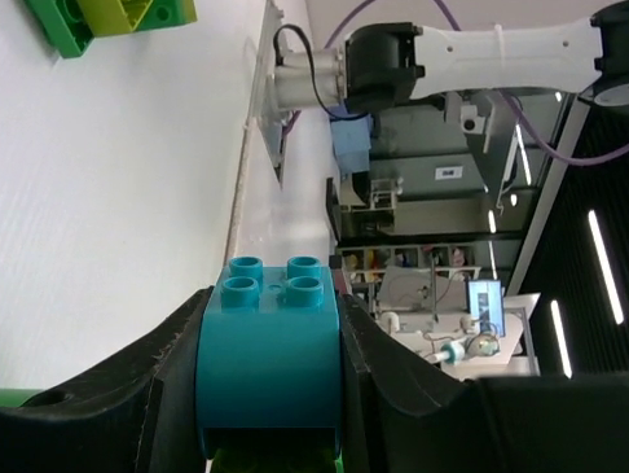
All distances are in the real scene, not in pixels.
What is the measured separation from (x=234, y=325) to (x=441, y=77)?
0.490 m

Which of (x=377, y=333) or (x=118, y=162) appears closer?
(x=377, y=333)

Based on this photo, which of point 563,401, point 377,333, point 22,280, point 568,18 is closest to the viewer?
point 563,401

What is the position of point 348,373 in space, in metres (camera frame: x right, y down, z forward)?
(0.007, 0.027, 0.100)

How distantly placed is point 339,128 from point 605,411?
1.116 metres

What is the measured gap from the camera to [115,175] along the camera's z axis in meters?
0.265

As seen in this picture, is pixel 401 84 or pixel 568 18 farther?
pixel 568 18

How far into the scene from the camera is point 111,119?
26.3cm

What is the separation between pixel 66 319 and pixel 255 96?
370 mm

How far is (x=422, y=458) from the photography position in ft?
0.158

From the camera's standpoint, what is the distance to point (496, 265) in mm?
6152

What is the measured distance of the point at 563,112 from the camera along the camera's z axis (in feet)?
16.353

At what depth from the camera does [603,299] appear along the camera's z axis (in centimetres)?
440.1

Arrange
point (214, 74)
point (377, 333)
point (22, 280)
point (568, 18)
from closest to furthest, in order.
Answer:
point (377, 333), point (22, 280), point (214, 74), point (568, 18)

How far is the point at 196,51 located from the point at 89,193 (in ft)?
0.609

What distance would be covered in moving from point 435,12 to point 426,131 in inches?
192.91

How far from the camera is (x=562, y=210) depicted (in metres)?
5.169

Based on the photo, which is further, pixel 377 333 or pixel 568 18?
pixel 568 18

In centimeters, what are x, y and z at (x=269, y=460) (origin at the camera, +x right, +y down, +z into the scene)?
(-1.0, 5.0, 11.3)

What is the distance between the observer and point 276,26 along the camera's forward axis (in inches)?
24.70

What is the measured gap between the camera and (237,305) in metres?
0.123

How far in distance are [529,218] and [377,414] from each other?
6.179 meters

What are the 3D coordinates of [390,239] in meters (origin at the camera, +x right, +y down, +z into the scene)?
(0.930, 0.033, 6.315)
